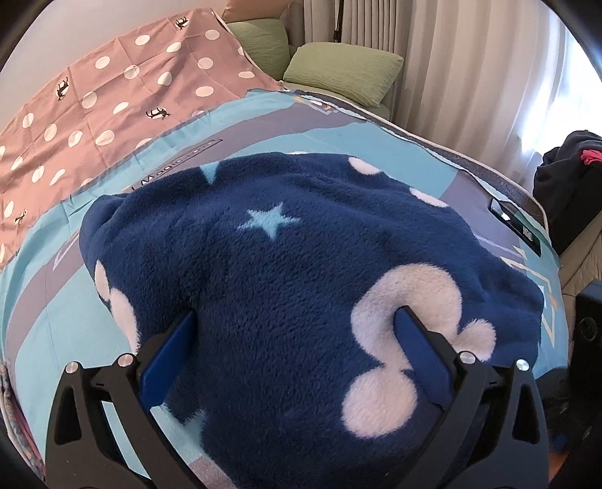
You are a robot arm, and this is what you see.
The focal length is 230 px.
In camera coordinates, the navy fleece garment located at <301, 263> has a depth of 11 cm.
The camera is separated from pixel <142, 114> by 53 cm.
The distance from the camera to pixel <320, 282> is 10 cm.
As for pixel <472, 161> and pixel <164, 93>, the farther away is pixel <164, 93>.
Pixel <261, 79> sits deeper in the scene than pixel <265, 137>, by 40 cm.
